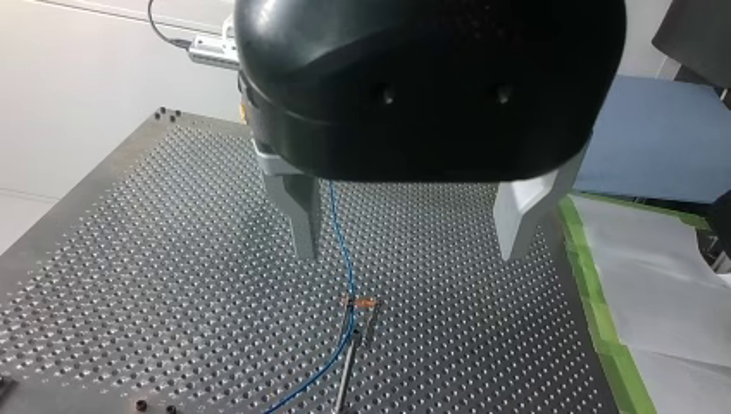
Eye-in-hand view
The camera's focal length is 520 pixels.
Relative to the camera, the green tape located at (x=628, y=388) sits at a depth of 66.3 cm.
